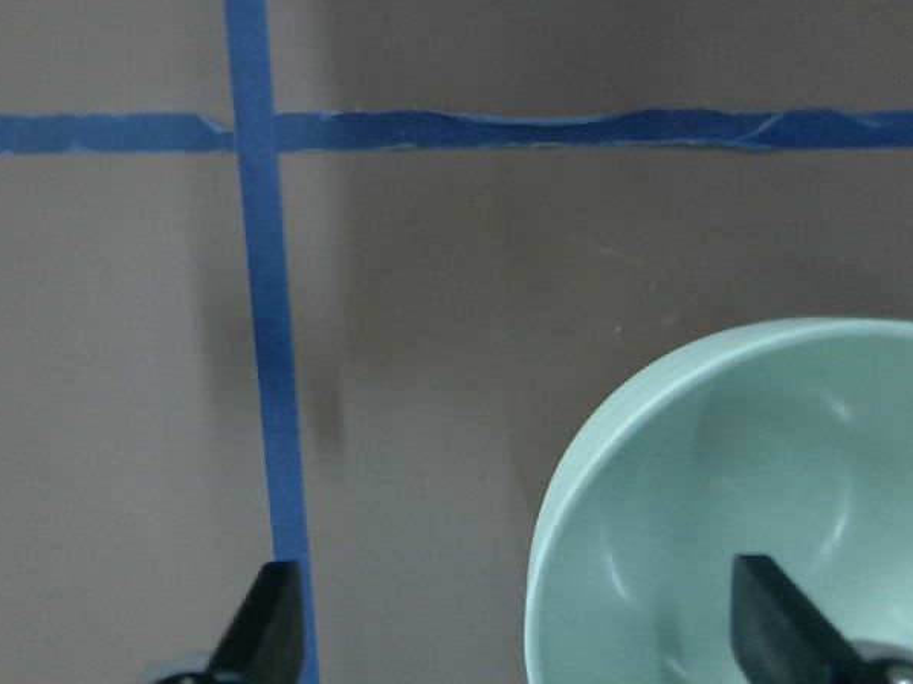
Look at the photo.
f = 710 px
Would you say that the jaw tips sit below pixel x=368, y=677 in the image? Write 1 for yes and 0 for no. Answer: 0
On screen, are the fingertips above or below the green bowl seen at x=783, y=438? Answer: below
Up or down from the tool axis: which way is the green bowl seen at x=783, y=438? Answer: up
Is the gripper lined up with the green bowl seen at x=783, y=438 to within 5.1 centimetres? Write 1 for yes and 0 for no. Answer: 0
